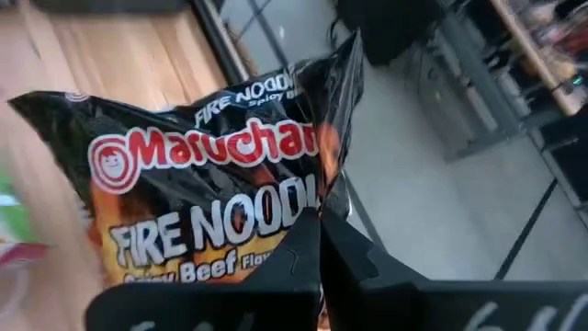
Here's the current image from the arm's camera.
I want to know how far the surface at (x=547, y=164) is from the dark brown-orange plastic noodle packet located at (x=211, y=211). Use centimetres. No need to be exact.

Roughly 489 cm

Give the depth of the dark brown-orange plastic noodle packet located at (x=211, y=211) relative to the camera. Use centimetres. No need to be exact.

Roughly 12 cm

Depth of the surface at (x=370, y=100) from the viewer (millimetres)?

Roughly 2192 mm

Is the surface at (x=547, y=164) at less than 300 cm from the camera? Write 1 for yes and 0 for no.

0

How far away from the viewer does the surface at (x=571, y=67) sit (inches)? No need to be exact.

Roughly 81 in

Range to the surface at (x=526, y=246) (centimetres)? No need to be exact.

Roughly 269 cm

